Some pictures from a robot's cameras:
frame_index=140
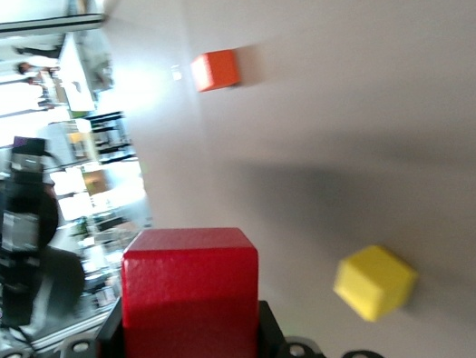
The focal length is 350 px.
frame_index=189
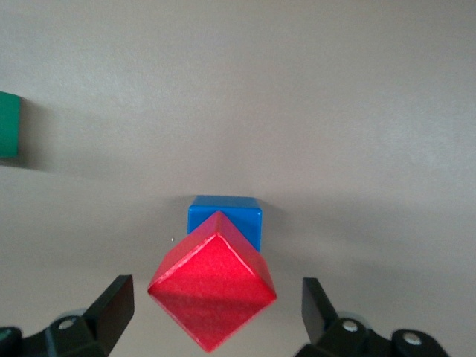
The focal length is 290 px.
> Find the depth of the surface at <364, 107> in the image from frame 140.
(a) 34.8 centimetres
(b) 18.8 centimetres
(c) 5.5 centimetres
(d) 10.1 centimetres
a
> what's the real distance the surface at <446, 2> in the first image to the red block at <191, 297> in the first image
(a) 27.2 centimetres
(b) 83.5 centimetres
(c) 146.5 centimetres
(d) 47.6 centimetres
a
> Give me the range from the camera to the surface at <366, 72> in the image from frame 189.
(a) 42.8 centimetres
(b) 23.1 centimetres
b
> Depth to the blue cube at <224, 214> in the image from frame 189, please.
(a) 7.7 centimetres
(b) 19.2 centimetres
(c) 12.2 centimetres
b
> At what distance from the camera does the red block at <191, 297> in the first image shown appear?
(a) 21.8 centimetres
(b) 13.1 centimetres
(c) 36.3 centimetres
b
